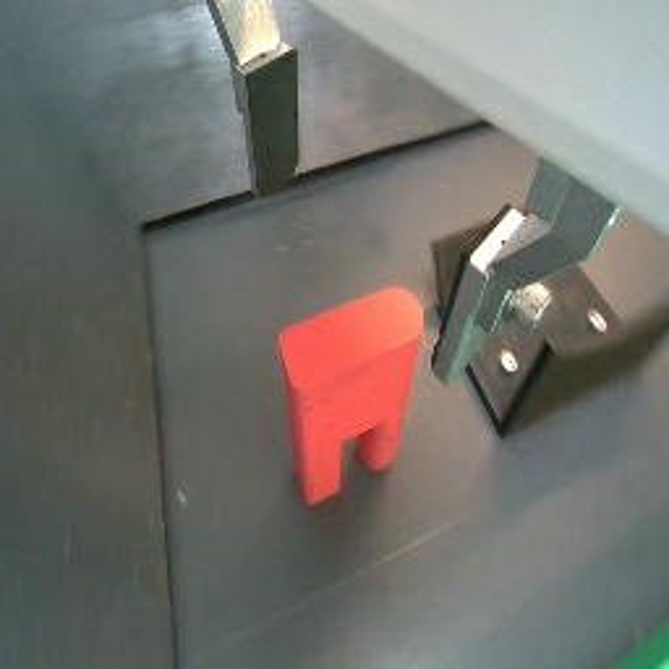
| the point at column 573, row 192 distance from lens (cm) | 9 |
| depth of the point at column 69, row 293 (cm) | 25 |
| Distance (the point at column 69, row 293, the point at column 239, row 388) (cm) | 11 |
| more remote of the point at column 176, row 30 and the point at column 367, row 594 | point at column 176, row 30 |
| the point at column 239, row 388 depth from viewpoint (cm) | 28 |
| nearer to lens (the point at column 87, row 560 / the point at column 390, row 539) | point at column 87, row 560 |
